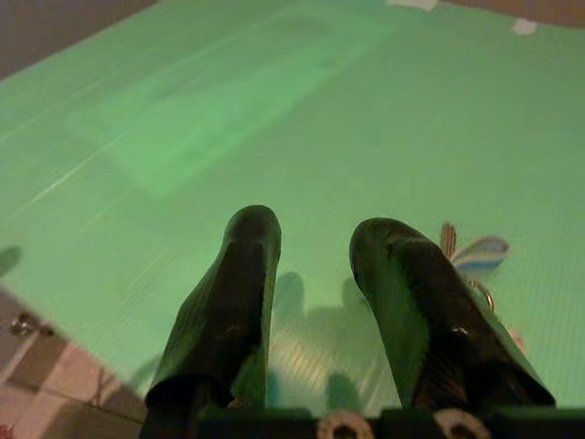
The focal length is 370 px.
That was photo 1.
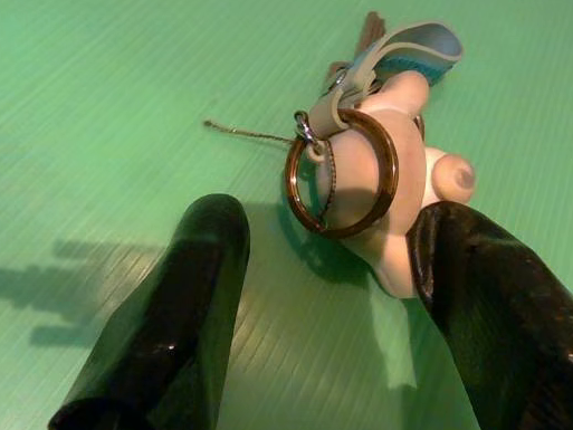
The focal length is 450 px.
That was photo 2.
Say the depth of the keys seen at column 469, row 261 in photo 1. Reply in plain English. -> It's roughly 17.8 centimeters from the lens.
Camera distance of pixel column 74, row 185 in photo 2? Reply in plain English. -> Around 10.9 centimeters.
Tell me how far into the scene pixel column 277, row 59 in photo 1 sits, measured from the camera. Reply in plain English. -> The depth is 32.1 centimeters.
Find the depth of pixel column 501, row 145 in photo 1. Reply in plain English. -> Roughly 23.3 centimeters from the viewpoint.
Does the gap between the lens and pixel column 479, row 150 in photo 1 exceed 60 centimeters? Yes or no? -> no
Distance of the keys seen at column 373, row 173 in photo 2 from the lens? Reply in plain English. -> That's 9.4 centimeters.
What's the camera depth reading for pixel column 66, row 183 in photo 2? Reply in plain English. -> Looks like 10.9 centimeters.
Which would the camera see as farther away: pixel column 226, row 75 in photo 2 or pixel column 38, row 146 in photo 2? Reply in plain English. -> Pixel column 226, row 75 in photo 2 lies farther out.
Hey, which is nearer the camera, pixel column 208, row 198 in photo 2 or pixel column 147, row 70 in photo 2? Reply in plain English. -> The nearer one is pixel column 208, row 198 in photo 2.
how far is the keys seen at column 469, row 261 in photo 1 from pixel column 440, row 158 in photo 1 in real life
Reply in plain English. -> Best guess: 7.6 centimeters.
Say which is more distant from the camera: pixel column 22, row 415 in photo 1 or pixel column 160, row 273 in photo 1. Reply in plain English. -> The more distant is pixel column 22, row 415 in photo 1.
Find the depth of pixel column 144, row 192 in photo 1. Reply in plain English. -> About 22.4 centimeters from the camera.
